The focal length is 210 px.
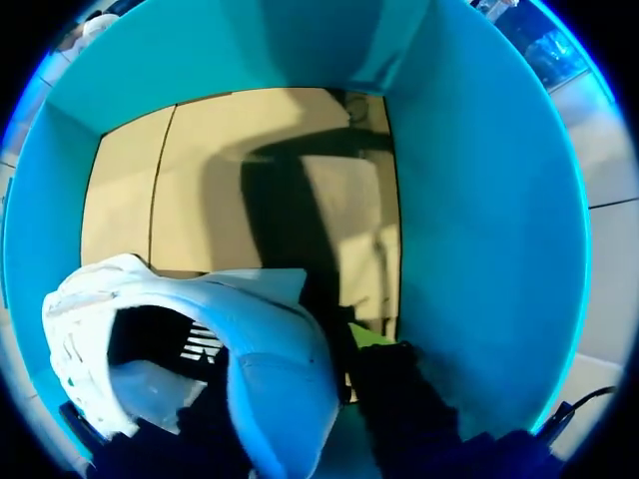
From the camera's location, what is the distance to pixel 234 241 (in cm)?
14.7

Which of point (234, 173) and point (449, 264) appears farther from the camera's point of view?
point (234, 173)

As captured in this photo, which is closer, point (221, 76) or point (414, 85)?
point (414, 85)

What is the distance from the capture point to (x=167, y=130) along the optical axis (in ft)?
0.484

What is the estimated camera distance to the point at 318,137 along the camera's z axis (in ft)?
0.509

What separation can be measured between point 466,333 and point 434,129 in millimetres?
113

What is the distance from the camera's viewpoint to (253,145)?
152mm

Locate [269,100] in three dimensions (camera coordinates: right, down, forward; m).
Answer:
(-0.044, -0.130, 0.154)

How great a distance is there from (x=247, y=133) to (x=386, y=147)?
0.387ft

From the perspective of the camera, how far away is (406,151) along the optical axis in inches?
5.42

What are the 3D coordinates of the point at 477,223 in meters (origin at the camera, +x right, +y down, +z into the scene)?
(0.071, -0.009, 0.074)

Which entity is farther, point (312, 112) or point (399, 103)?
point (312, 112)

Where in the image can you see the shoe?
(271, 329)

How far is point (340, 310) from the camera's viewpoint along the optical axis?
0.486 feet

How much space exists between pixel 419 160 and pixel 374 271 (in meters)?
0.086

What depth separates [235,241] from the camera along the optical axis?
14.7 cm

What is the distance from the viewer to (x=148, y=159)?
0.476ft
